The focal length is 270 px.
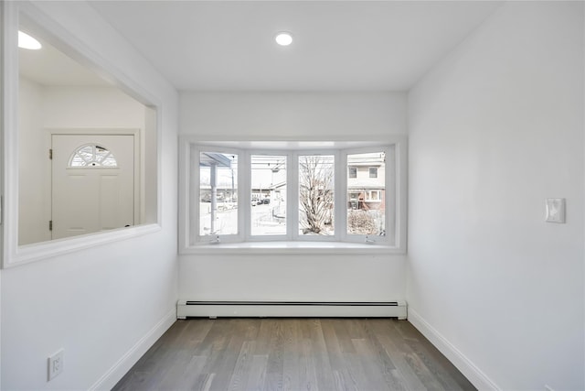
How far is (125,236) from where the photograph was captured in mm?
1935

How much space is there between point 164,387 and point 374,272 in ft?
7.01

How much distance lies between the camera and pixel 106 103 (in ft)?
9.34

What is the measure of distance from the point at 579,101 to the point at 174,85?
3044mm

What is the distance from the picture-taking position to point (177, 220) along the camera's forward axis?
2.87m

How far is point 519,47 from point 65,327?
295cm

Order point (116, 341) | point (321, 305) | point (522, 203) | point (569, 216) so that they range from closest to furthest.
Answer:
point (569, 216) → point (522, 203) → point (116, 341) → point (321, 305)

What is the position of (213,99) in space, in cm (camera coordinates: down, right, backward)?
(-105, -86, -289)

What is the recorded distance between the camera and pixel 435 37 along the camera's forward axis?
192 centimetres

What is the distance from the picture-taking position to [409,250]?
9.31ft

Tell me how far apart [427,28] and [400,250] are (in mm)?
2060

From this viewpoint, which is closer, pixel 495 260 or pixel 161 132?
pixel 495 260

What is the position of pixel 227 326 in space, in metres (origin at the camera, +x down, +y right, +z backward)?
(1.31, -0.65, -2.66)

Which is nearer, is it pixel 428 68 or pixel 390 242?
pixel 428 68

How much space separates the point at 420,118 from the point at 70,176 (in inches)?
144

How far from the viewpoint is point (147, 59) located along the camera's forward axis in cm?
223

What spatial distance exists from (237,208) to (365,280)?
1730 mm

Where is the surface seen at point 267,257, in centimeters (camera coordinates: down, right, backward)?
(69, -28, -293)

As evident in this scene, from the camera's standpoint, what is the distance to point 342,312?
2.84 m

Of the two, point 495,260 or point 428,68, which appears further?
point 428,68

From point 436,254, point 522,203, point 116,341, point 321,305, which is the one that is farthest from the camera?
point 321,305

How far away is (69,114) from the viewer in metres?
2.81

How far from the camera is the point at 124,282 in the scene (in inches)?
76.2
